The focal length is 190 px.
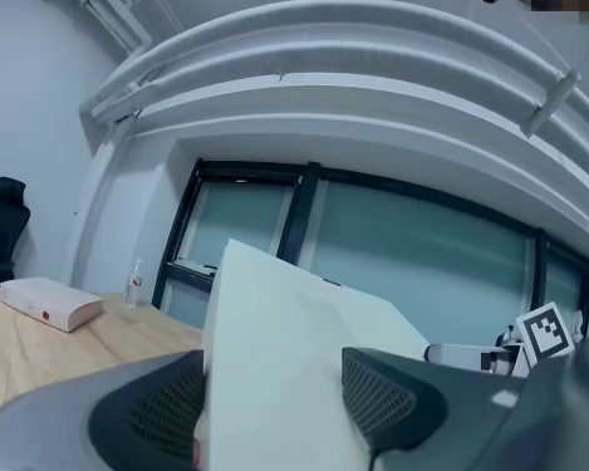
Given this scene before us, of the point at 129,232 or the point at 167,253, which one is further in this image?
the point at 167,253

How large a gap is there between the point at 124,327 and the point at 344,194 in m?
1.32

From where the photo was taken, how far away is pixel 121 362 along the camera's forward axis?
31.2 centimetres

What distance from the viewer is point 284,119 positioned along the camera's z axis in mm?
1010

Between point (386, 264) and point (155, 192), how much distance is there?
5.021 ft

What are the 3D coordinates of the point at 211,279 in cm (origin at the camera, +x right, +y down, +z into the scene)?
(-54.1, 28.1, 114.6)

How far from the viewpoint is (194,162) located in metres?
1.38

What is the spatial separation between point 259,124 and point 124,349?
1.22 metres

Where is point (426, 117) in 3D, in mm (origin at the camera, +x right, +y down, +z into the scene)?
(694, -635, 837)

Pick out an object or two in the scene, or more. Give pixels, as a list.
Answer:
- folder [280,406]

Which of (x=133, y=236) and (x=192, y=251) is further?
(x=192, y=251)

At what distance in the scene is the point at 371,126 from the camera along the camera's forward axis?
89.5 cm

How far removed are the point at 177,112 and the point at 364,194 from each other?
4.826ft

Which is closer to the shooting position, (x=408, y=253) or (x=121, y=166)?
(x=408, y=253)

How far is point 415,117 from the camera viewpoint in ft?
2.84

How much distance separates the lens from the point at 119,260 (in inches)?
39.06

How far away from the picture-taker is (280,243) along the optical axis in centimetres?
110.5

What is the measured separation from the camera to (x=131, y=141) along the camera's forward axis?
54.40 inches
